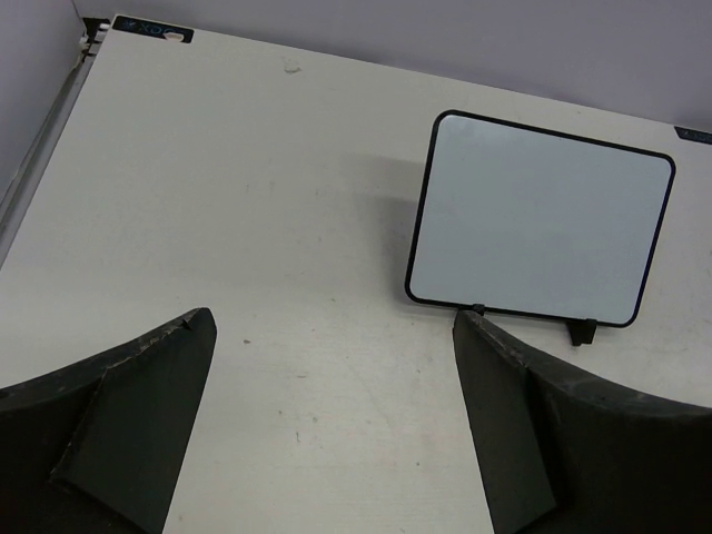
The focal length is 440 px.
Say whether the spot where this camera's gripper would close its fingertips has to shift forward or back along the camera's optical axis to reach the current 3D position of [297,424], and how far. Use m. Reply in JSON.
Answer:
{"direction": "forward", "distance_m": 0.276}

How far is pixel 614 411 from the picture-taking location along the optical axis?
63mm

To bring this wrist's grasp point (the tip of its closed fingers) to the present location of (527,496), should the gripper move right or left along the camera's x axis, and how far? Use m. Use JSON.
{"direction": "right", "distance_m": 0.042}

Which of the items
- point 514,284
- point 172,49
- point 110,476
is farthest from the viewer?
point 172,49

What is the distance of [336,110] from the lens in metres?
0.644

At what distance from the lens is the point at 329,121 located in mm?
630

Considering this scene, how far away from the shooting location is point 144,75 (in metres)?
0.603

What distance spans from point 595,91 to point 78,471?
91.5 cm

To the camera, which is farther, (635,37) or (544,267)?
(635,37)

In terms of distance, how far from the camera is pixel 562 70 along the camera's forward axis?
0.729 m

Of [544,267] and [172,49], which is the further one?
[172,49]

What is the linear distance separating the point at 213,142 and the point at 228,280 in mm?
204

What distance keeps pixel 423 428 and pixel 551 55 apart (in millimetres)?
629

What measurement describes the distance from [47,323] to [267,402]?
0.750 ft

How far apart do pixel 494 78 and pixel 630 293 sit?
1.417 feet

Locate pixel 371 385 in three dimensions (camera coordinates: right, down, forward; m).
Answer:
(0.024, 0.120, 0.459)

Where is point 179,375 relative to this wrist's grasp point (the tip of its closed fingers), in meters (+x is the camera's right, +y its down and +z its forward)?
(-0.042, 0.012, -0.028)

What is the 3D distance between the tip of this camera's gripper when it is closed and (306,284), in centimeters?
35.2

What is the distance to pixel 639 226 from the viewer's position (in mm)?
509

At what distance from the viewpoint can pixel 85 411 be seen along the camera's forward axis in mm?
79

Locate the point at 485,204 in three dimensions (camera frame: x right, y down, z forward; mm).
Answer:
(150, -73, 475)

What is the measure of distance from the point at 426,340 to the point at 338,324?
10.2cm

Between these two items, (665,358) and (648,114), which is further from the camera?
(648,114)

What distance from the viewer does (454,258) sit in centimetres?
47.9

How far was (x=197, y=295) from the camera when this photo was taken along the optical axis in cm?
46.6

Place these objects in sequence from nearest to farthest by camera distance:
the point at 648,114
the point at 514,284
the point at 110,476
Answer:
the point at 110,476 → the point at 514,284 → the point at 648,114

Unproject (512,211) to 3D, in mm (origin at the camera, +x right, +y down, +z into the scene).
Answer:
(182, -65, 481)
